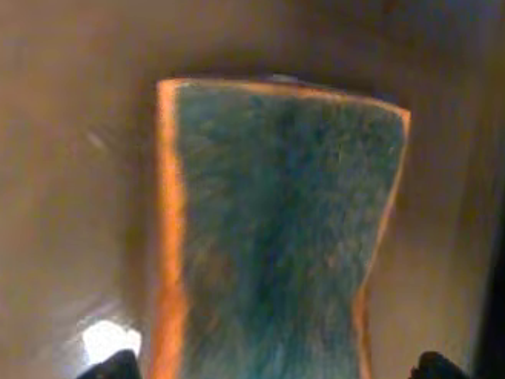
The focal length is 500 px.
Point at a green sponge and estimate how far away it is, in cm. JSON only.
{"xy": [273, 276], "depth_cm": 9.8}
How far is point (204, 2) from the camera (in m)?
0.117
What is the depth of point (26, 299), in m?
0.120
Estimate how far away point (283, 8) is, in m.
0.118
